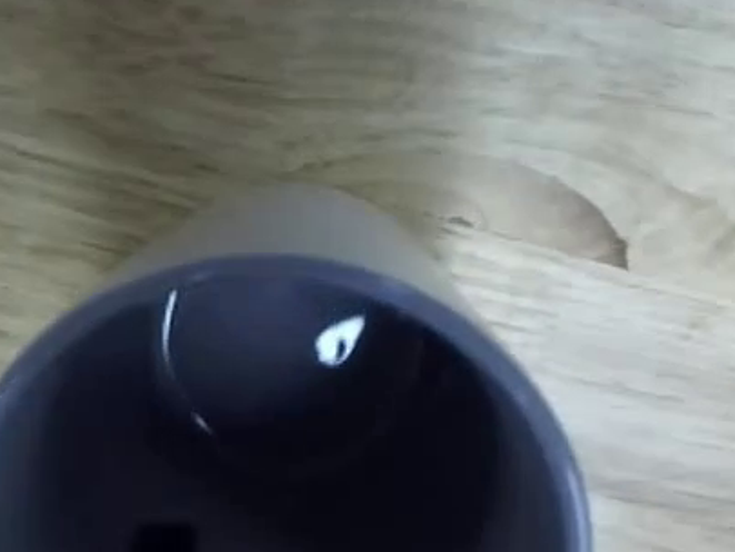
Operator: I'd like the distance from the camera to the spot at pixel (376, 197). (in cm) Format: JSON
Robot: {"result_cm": 28.8}
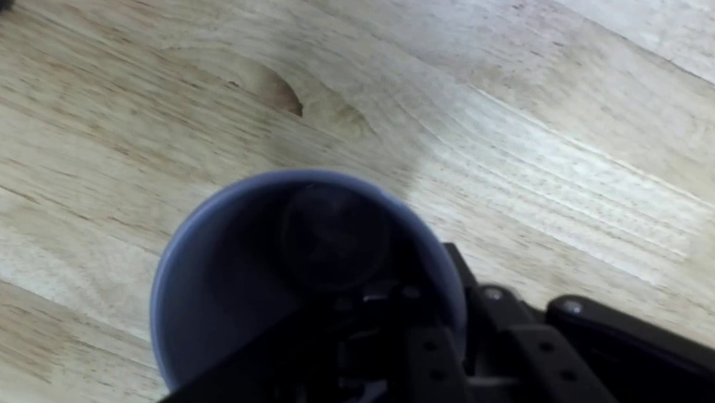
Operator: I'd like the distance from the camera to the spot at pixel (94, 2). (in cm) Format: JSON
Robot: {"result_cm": 23.5}
